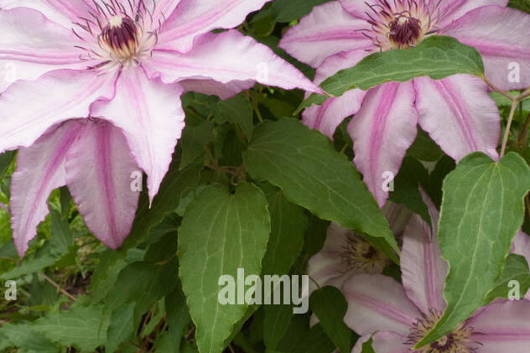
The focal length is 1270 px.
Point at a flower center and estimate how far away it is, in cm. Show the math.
Location: (399, 20)
Edge pixels: (363, 32), (435, 10)
Span in pixels = √((435 − 363)² + (32 − 10)²) = 75 px
Actual span ≈ 3.1 cm
Depth = focal length × actual span ÷ span in pixels = 1270 × 3.1 ÷ 75 = 52.5 cm
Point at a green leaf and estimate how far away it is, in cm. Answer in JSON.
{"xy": [221, 261], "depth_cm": 49.1}
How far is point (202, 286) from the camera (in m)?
0.488
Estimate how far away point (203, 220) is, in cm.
50.5
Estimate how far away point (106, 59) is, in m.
0.476
